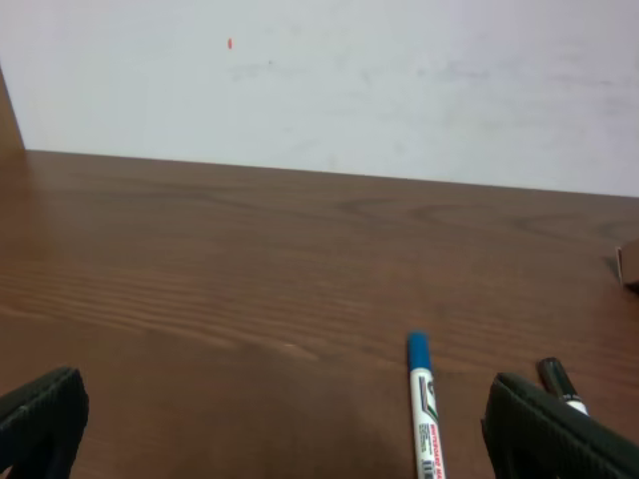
- Is the blue-capped white marker located at column 426, row 419 still farther away than 23cm along the line the tool tip is pointing? Reply YES or NO.
- NO
- what depth is the black marker located at column 550, row 367 at
- 30.4cm
- to point at the blue-capped white marker located at column 426, row 419 how must the gripper move in left right and up down
- Right by 8.8cm, down by 14.1cm
- How far laterally do the gripper fingers have to travel to be aligned with the black marker located at column 550, row 367?
- Right by 19.0cm
